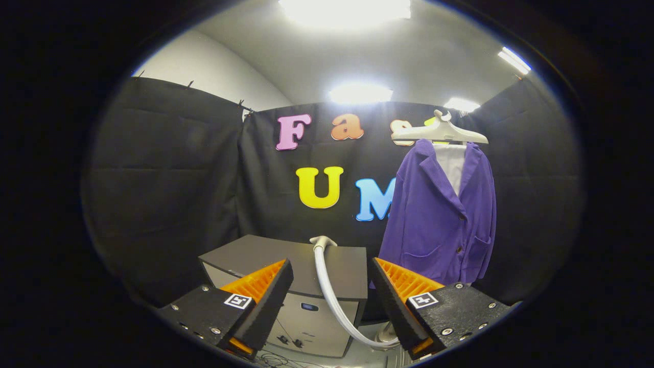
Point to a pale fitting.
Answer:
(323, 240)

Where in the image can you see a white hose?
[332,297]

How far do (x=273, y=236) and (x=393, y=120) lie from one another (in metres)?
1.253

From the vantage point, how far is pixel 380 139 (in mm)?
1050

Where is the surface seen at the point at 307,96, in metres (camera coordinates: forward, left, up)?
(2.376, 0.401, 1.803)

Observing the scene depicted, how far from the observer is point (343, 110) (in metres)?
1.085

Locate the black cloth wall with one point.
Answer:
[168, 178]

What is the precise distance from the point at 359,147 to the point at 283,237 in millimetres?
860

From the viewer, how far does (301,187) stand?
1076mm

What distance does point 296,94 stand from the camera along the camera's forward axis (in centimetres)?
224.9

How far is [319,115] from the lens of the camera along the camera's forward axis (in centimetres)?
109.6

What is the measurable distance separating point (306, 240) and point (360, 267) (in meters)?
0.673

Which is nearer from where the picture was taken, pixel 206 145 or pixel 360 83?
pixel 206 145

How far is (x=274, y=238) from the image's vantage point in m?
1.057

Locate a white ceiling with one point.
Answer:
(388, 55)

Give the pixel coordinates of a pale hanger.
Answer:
(439, 134)

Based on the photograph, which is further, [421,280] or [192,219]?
[192,219]

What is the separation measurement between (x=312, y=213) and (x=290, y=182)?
0.278m

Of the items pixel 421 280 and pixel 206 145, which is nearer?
pixel 421 280

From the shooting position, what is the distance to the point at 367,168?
1.051m

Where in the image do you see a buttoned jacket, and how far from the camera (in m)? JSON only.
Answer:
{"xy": [444, 215], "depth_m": 0.412}

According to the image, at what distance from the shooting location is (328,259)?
495 millimetres

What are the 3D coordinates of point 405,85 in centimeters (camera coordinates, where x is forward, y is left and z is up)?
(188.6, -113.5, 184.5)
